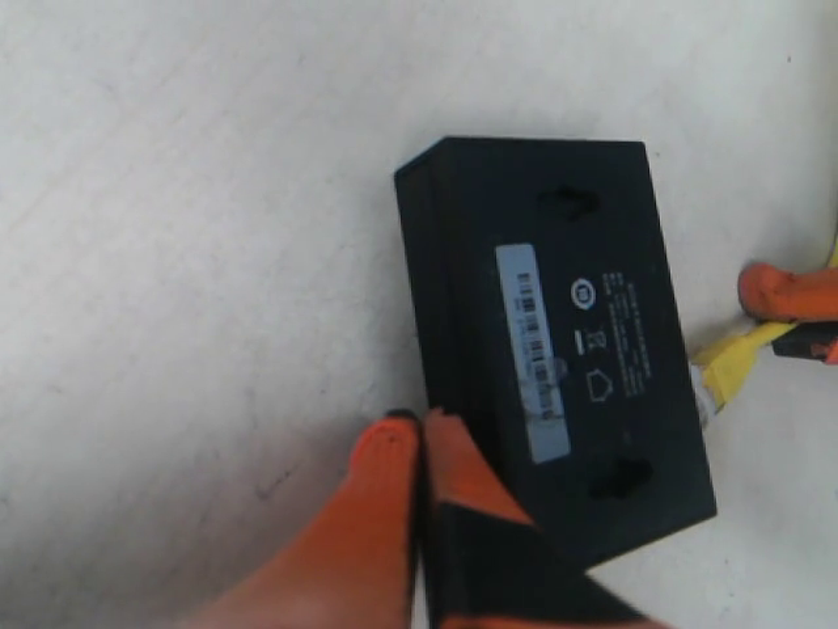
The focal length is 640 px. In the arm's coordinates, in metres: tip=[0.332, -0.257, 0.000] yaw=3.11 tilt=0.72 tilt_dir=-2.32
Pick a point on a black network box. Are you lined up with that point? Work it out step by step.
Black network box: pixel (458, 315)
Spot straight below the gripper: (403, 453)
Error right in the image ~ 0.000 m
Error up in the image ~ 0.026 m
Image right, in the arm's axes = (cos(yaw), sin(yaw)) = (cos(3.11), sin(3.11)) = (-1.000, 0.032)
Image up, in the arm's axes = (-sin(yaw), cos(yaw)) = (-0.032, -1.000)
Move = error right * image right + error up * image up = 0.000 * (-1.000, 0.032) + 0.026 * (-0.032, -1.000) = (-0.001, -0.026) m
Goal = tip + move = (0.332, -0.257) + (-0.001, -0.026) = (0.331, -0.283) m
Length of the move = sqrt((-0.001)**2 + (-0.026)**2) = 0.026 m
Lined up (within 0.02 m)? 0.026 >= 0.02, so no
